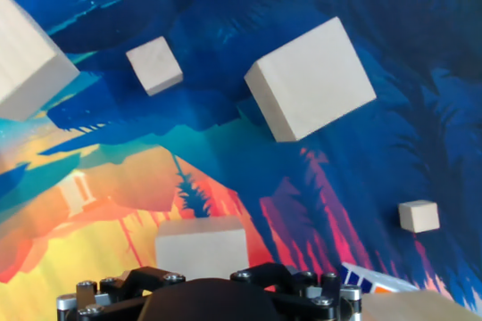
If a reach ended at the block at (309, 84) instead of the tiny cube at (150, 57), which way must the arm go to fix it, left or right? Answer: left
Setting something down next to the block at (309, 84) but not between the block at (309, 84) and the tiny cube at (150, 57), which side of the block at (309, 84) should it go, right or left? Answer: right
